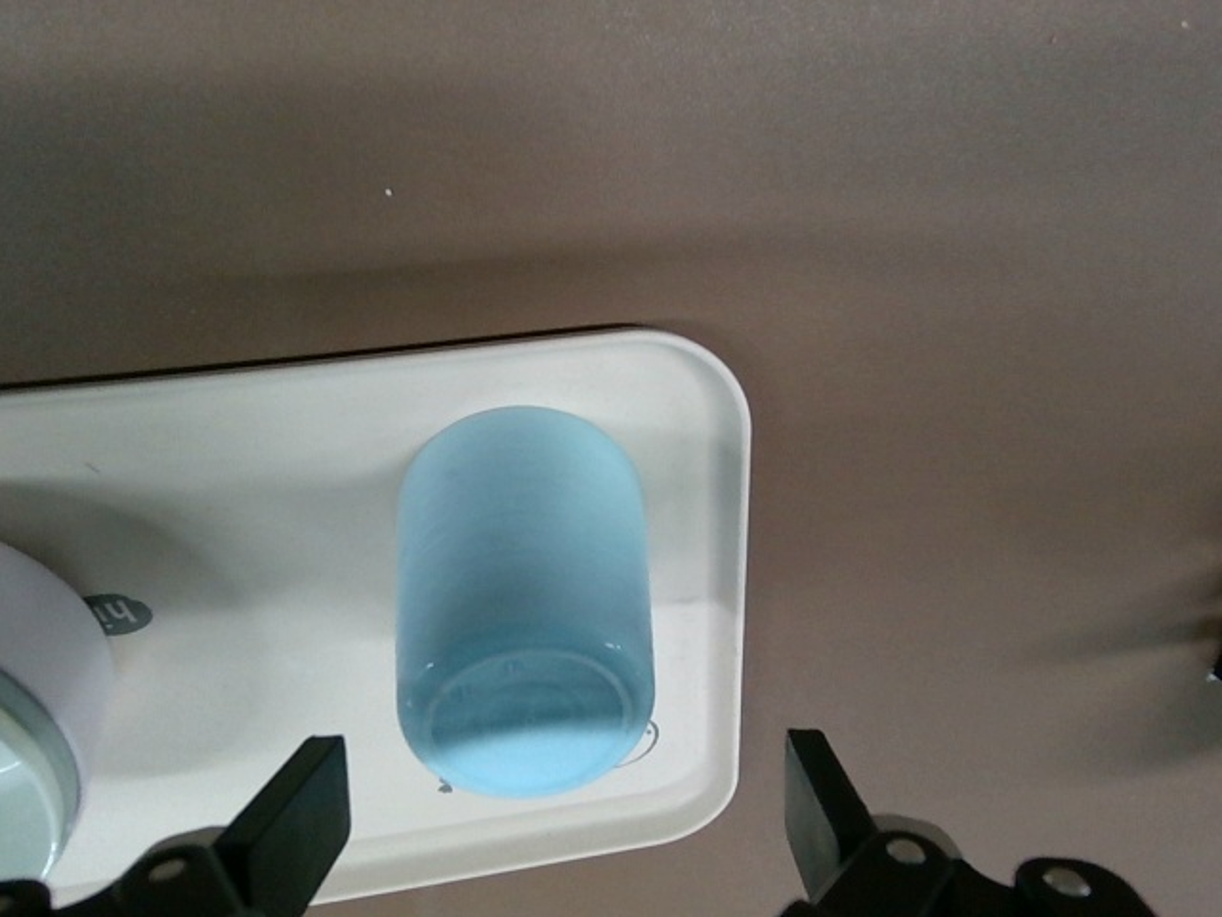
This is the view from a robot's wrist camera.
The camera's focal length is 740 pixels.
Can you tell me which is farther away, the cream tray at (707, 574) or the pale blue cup at (526, 640)?
=> the cream tray
For the pale blue cup at (526, 640), is its width over 0.03 m? True or false?
=> true
How much distance lies between the cream tray at (707, 574) and the pale blue cup at (526, 640), point to point in meters?
=> 0.122 m
